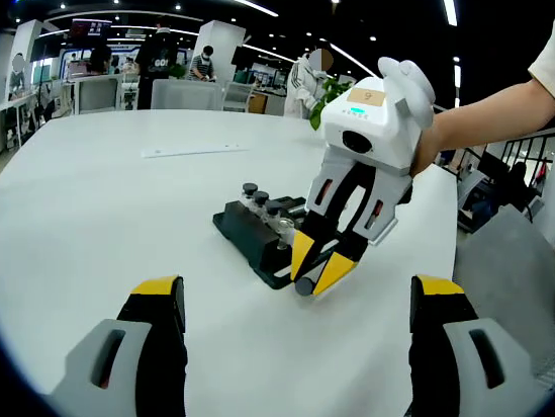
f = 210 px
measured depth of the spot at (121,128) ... 21.1 inches
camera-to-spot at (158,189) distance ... 12.4 inches
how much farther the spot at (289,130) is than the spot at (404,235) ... 24.9 inches
